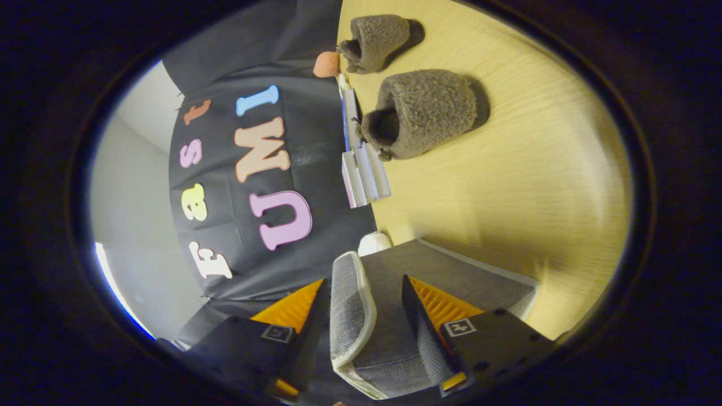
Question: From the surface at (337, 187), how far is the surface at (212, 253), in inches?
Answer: 36.6

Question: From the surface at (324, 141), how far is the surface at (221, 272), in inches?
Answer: 43.8

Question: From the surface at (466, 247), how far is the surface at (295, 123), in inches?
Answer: 41.0

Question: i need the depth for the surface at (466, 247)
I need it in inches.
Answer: 8.8

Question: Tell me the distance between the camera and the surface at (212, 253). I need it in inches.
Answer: 32.8

